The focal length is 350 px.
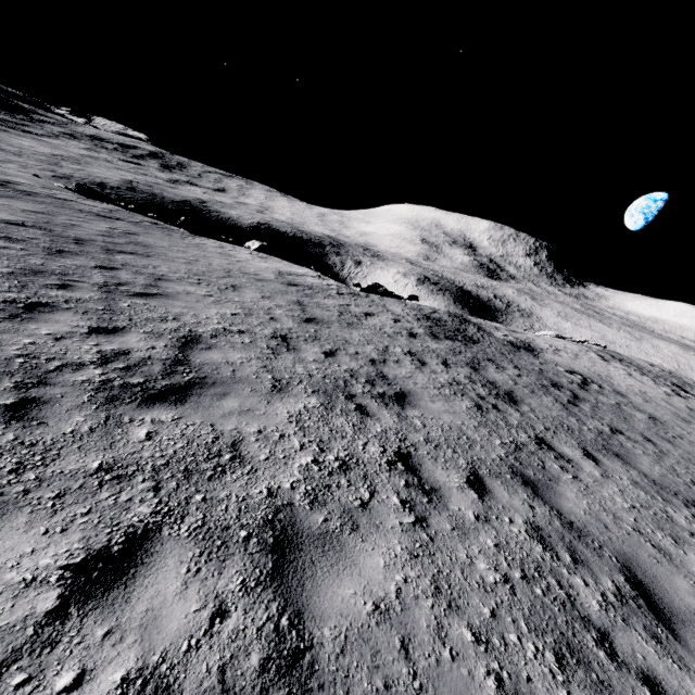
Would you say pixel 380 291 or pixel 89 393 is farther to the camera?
pixel 380 291

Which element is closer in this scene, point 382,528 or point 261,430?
point 382,528

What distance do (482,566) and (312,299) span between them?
1054cm

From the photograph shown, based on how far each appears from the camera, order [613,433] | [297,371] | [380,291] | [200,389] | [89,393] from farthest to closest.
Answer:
[380,291], [613,433], [297,371], [200,389], [89,393]

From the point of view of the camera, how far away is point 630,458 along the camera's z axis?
782cm

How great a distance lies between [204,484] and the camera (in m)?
3.07

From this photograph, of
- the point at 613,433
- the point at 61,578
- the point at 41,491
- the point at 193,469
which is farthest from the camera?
the point at 613,433

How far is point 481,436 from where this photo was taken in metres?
6.39

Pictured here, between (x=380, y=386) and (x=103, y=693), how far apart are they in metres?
5.76

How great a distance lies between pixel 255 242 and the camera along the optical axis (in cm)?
2148

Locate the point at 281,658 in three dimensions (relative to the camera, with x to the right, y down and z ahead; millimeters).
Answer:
(-381, 1803, 2014)

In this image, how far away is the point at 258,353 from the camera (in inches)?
252

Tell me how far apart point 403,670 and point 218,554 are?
1.42 meters

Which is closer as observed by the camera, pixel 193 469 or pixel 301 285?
pixel 193 469

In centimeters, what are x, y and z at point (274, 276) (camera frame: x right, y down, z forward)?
(-304, -295, 1440)

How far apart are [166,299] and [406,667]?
7589mm

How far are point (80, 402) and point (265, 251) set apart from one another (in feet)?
64.9

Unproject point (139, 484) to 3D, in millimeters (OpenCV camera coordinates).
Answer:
(-1704, 1126, 2848)

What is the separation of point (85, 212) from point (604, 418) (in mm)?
20087

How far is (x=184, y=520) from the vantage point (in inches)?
105

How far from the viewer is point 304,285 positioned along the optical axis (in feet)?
48.4

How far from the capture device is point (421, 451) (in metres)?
5.00

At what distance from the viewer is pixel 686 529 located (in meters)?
5.59
